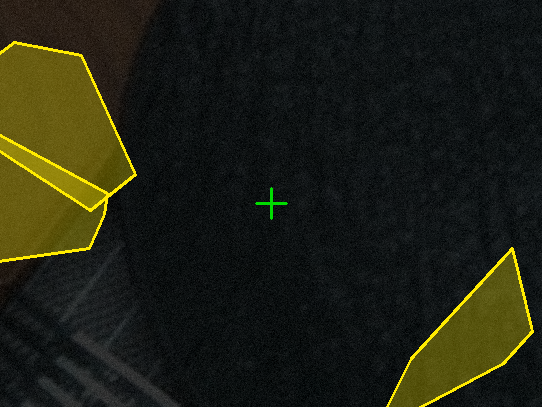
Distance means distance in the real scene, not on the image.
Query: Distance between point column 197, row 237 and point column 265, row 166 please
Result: approximately 2.5 cm
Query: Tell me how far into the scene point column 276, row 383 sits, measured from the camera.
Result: approximately 16.4 cm
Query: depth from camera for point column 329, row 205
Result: approximately 18.6 cm
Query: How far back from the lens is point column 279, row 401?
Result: approximately 16.3 cm
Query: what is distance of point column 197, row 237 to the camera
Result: approximately 17.7 cm
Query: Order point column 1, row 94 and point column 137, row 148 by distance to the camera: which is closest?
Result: point column 137, row 148
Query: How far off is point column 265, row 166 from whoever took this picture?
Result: approximately 18.8 cm
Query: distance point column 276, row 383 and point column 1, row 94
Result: approximately 11.1 cm
